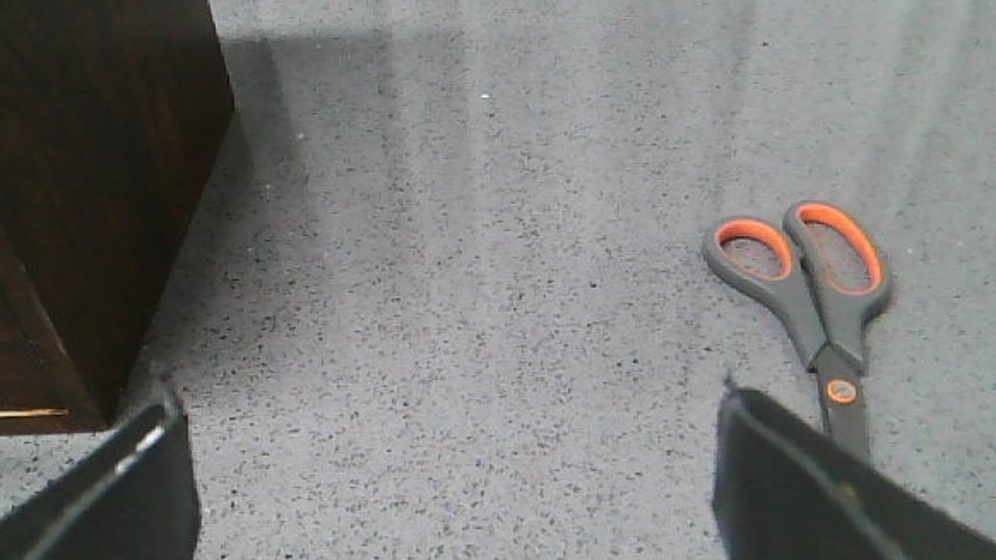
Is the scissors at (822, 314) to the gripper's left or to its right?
Right.
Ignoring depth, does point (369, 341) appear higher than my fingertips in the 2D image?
Yes.
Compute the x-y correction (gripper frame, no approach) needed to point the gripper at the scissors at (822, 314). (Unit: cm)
Right by 16.1 centimetres, down by 9.2 centimetres.
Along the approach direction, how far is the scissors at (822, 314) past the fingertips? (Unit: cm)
Roughly 22.6 centimetres.
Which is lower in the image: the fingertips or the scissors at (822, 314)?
The fingertips.
